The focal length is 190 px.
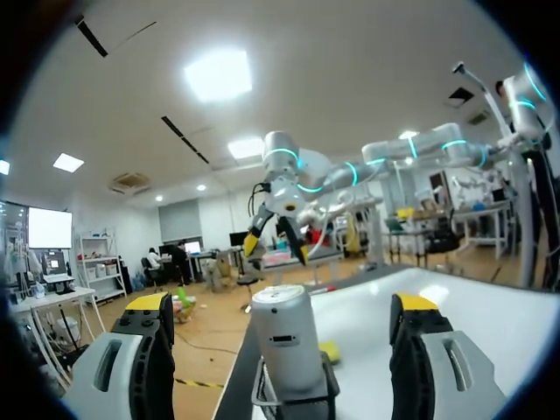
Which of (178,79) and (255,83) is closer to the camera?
(178,79)

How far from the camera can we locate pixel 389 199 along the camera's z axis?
4.68 m

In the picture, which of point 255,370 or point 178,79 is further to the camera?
point 178,79

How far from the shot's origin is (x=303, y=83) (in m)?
1.80

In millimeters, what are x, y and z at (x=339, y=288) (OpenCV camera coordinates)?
(206, 272, 643)

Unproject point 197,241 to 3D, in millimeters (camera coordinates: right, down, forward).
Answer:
(-2427, 688, 4750)

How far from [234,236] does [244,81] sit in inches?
143.90

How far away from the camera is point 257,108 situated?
218.3 cm

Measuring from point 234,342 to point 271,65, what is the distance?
285.5 cm

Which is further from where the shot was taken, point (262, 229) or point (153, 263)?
point (153, 263)

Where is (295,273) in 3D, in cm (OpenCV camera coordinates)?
(23.5, 122.5, 385.5)

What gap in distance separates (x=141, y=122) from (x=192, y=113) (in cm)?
72.7

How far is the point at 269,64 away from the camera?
1429mm

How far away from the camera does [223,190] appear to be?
16.223ft

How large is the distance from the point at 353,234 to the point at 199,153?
3.81 meters

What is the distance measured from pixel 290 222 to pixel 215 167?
3755mm

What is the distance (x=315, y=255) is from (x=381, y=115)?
268.3 centimetres

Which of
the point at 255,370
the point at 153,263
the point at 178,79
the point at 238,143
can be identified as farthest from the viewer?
the point at 153,263

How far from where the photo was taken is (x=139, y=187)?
3.43 meters

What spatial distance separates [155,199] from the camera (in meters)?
4.26

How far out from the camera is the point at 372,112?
8.122 ft

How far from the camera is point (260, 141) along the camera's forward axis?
3.04 meters

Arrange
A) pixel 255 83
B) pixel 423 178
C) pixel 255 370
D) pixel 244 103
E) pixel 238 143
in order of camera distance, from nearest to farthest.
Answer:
pixel 255 370
pixel 255 83
pixel 244 103
pixel 238 143
pixel 423 178
